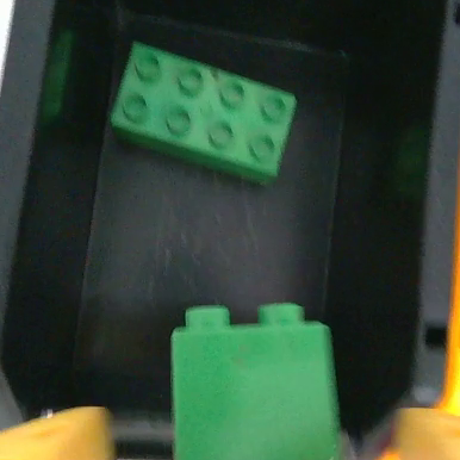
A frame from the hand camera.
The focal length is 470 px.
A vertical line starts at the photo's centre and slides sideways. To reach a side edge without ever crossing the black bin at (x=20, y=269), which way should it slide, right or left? Right
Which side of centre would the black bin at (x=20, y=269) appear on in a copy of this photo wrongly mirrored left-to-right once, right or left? Right
